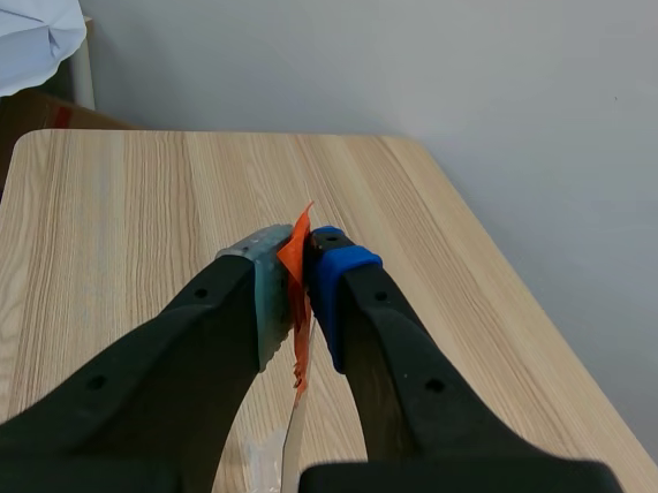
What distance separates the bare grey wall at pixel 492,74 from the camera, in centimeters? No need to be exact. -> 67 cm
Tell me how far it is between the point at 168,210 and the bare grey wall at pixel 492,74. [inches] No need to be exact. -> 20 in
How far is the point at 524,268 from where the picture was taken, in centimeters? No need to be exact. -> 88 cm
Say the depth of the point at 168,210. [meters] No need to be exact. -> 0.54 m
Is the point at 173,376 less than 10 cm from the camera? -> yes
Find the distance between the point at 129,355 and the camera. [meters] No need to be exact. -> 0.07 m
